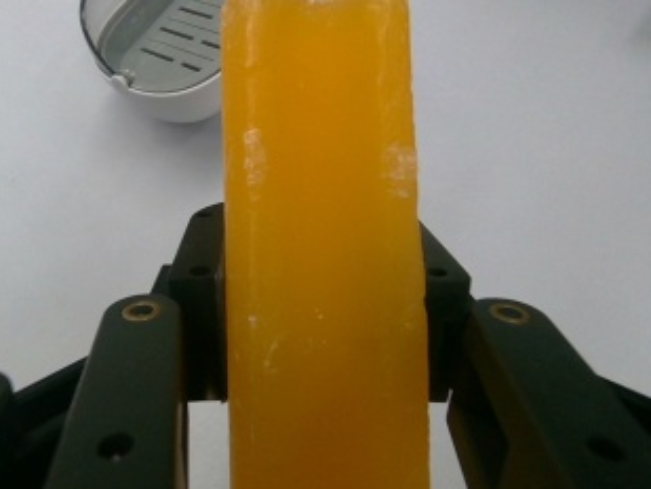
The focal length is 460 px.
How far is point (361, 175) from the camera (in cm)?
7.6
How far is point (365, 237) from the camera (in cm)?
7.6
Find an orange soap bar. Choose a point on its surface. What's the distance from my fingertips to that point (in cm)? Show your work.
Where the fingertips would meet: pixel (290, 233), depth ≈ 10.8 cm
Orange soap bar: pixel (327, 327), depth ≈ 7.4 cm
Ahead = object depth - fingertip depth = 7.4 - 10.8 = -3.4 cm
Right of the fingertips ≈ 0.5 cm
Down from the fingertips ≈ 1.7 cm
Straight-line distance = √(ahead² + right² + down²) = √((-3.4)² + 0.5² + 1.7²) = 3.8 cm
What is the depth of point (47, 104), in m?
0.27
